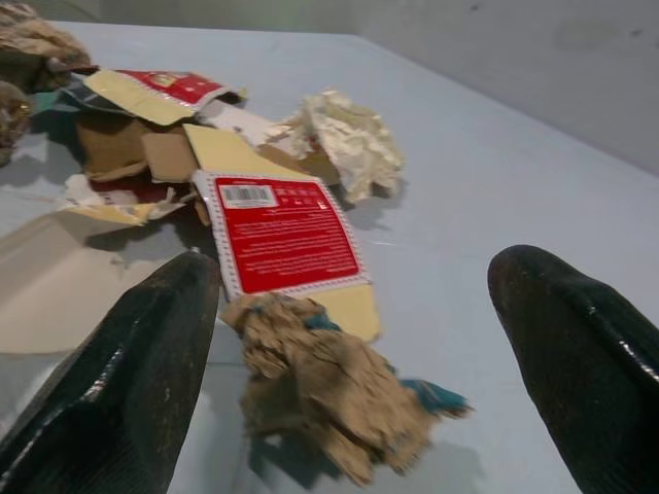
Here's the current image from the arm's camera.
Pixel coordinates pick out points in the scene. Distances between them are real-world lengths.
The straight-line distance between point 325,218 and point 393,202 is 4.5 inches.
Point 210,436 lies at a distance from point 304,142 of about 9.9 inches.
Of the two, point 322,400 and point 304,142, the farther is point 304,142.
